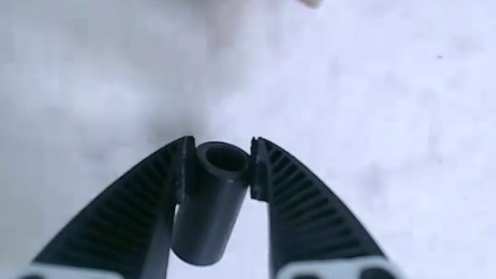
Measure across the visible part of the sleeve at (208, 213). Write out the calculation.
True size ≈ 4.0 cm
Edges: (201, 265), (219, 142)
Size in the image = √((219 − 201)² + (265 − 142)²) = 124 px
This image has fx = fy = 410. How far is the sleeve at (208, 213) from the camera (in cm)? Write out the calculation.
Distance from the camera = focal length × true size / size in the image = 410 × 4.0 / 124 = 13.2 cm
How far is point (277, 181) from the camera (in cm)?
10.9
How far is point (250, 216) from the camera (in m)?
0.162
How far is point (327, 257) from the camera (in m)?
0.084
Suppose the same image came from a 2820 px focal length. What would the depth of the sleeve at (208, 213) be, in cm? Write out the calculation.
Distance from the camera = focal length × true size / size in the image = 2820 × 4.0 / 124 = 91.0 cm
